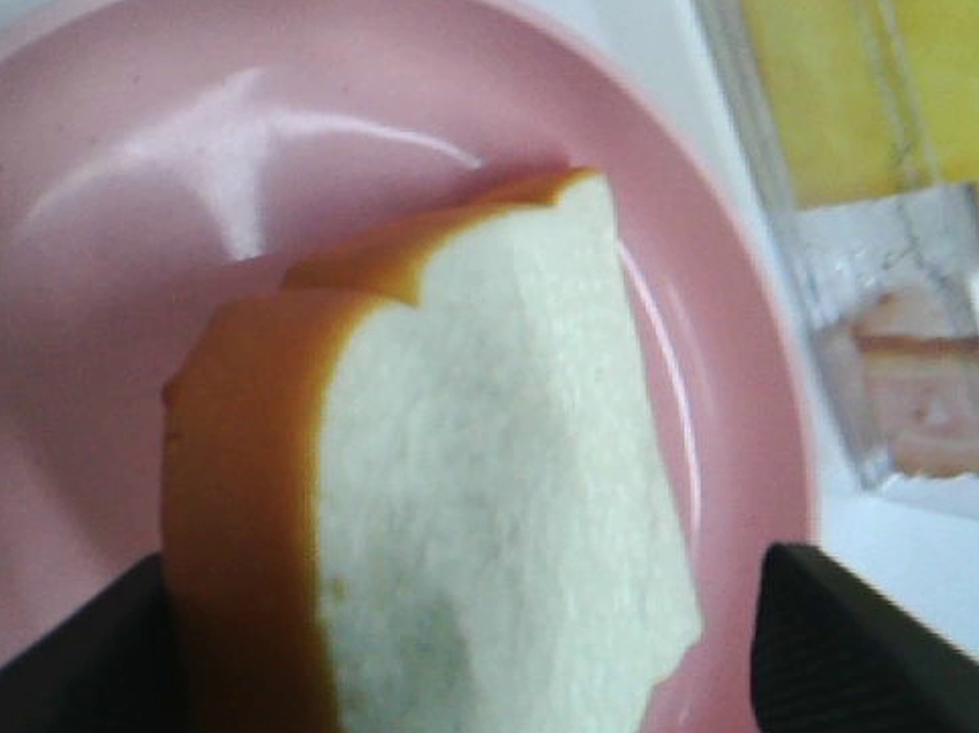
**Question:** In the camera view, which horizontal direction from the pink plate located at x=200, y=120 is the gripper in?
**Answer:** right

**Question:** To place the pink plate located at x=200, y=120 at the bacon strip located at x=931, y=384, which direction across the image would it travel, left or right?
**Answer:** right

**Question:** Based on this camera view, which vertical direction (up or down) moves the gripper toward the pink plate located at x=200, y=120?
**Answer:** up

